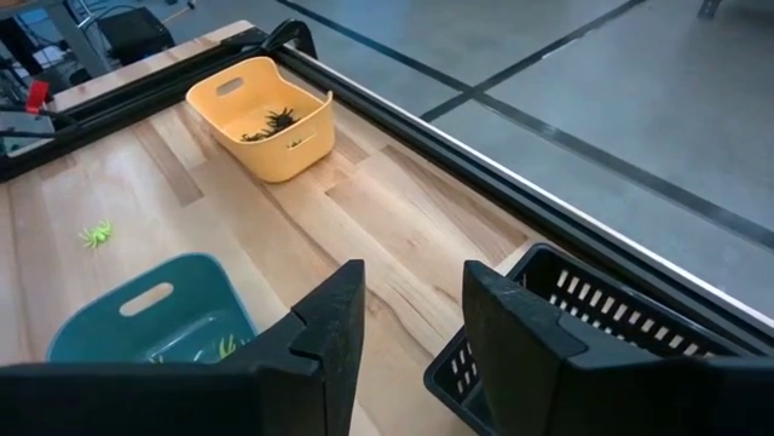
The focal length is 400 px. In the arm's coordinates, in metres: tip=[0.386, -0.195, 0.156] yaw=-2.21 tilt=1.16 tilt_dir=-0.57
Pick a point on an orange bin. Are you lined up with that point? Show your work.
Orange bin: pixel (246, 95)
Spot straight below the gripper: below the image
Gap right in the image: about -0.188 m
Gap up in the image: about 0.352 m
Image right, in the arm's axes = (cos(yaw), sin(yaw)) = (cos(-2.21), sin(-2.21)) = (-0.597, -0.803)
Image up, in the arm's axes = (-sin(yaw), cos(yaw)) = (0.803, -0.597)
Move = gap right * image right + gap up * image up = -0.188 * (-0.597, -0.803) + 0.352 * (0.803, -0.597) = (0.395, -0.059) m
Goal = tip + move = (0.386, -0.195) + (0.395, -0.059) = (0.781, -0.254) m
Distance to move = sqrt(0.395^2 + (-0.059)^2) = 0.399 m
Lined up (within 0.02 m)? 0.399 >= 0.02, so no
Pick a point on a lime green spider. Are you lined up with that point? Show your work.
Lime green spider: pixel (98, 235)
Spot straight below the gripper: below the image
Gap right in the image: about -0.303 m
Gap up in the image: about 0.181 m
Image right, in the arm's axes = (cos(yaw), sin(yaw)) = (cos(-2.21), sin(-2.21)) = (-0.597, -0.803)
Image up, in the arm's axes = (-sin(yaw), cos(yaw)) = (0.803, -0.597)
Move = gap right * image right + gap up * image up = -0.303 * (-0.597, -0.803) + 0.181 * (0.803, -0.597) = (0.326, 0.135) m
Goal = tip + move = (0.386, -0.195) + (0.326, 0.135) = (0.712, -0.060) m
Distance to move = sqrt(0.326^2 + 0.135^2) = 0.353 m
Lined up (within 0.02 m)? 0.353 >= 0.02, so no
